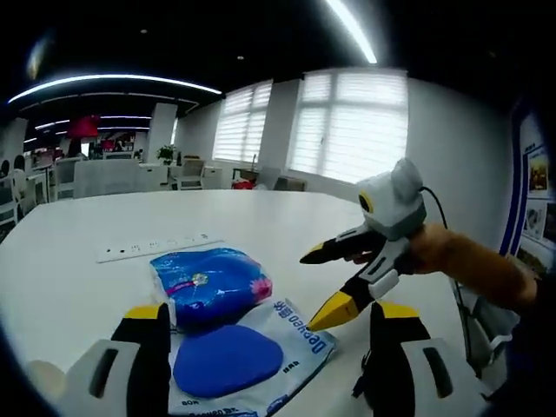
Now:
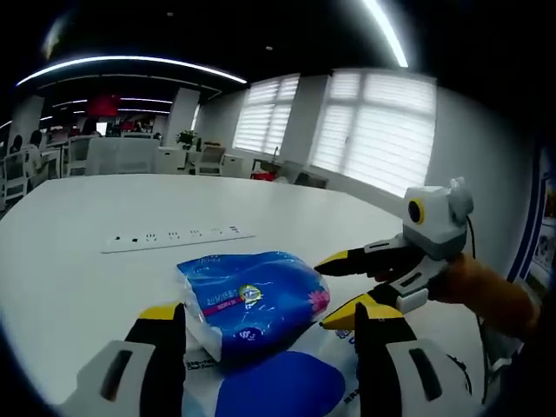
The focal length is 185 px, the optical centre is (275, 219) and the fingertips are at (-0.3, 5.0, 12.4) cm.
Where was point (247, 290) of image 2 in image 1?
[198, 276]
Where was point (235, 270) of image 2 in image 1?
[190, 263]
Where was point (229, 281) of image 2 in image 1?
[185, 270]
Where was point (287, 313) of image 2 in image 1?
[228, 293]
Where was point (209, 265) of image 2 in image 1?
[171, 259]
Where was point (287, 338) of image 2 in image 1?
[229, 312]
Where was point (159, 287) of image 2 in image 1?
[139, 284]
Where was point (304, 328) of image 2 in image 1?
[248, 308]
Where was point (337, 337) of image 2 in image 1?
[279, 316]
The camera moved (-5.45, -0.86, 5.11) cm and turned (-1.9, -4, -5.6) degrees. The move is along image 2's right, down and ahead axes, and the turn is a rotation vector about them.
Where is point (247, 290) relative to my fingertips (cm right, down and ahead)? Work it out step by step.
In image 1: (198, 276)
Lens distortion: too large to triangulate
Estimated depth ≈ 14.4 cm
Right of the camera ≈ -2.3 cm
Down from the camera ≈ 5.8 cm
From the fingertips = (right, down, depth) - fingertips = (-2.3, 5.8, 14.4) - (-0.3, 5.0, 12.4) = (-2.0, 0.8, 2.0) cm
Between the fingers? no
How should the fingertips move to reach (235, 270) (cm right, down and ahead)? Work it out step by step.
In image 1: (190, 263)
Lens distortion: too large to triangulate
Estimated depth ≈ 15.0 cm
Right of the camera ≈ -3.3 cm
Down from the camera ≈ 4.3 cm
From the fingertips = (right, down, depth) - fingertips = (-3.3, 4.3, 15.0) - (-0.3, 5.0, 12.4) = (-3.0, -0.7, 2.6) cm
Between the fingers? no
